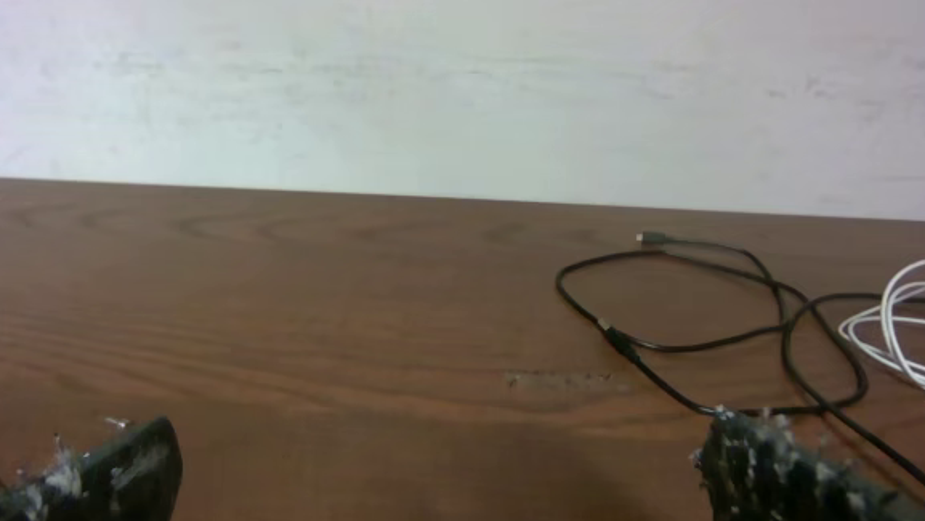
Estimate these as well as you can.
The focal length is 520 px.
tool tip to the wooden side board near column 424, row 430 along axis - 18 cm.
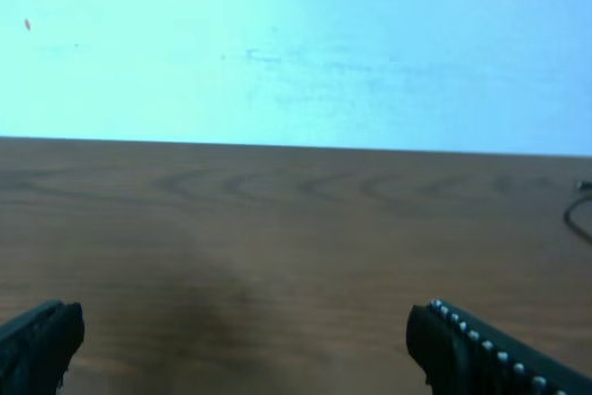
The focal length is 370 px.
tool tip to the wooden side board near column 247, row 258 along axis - 28 cm.
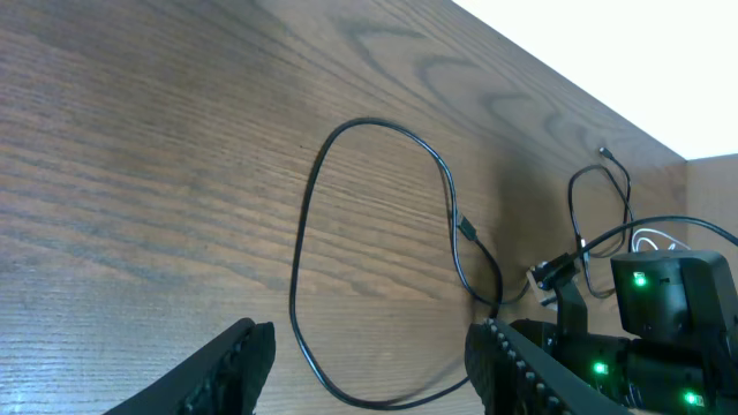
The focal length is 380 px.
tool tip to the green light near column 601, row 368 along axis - 15 cm.
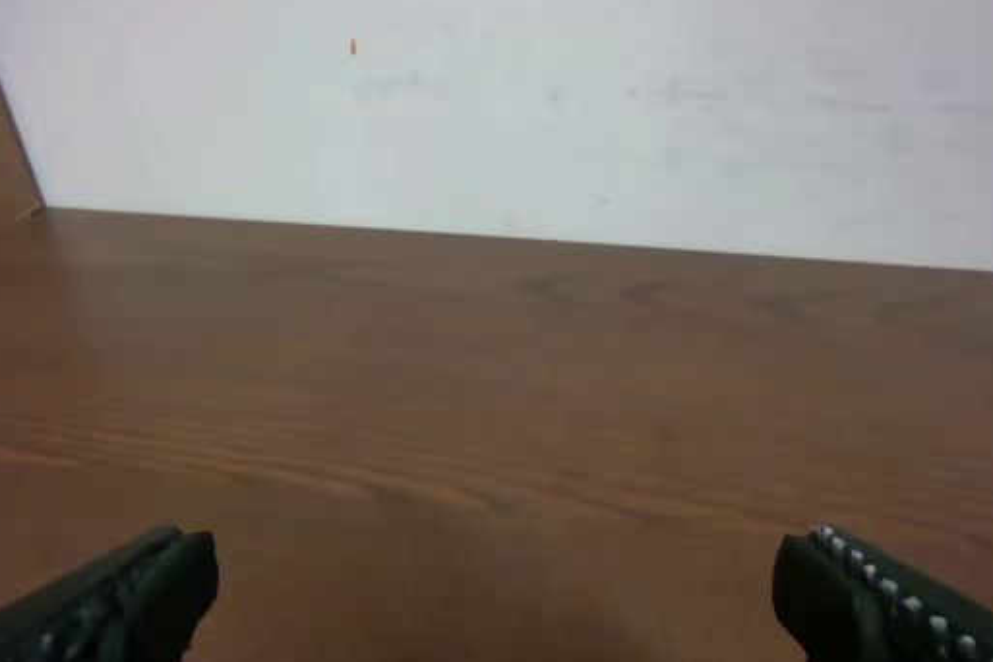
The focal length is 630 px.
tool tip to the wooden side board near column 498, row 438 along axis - 23 cm.
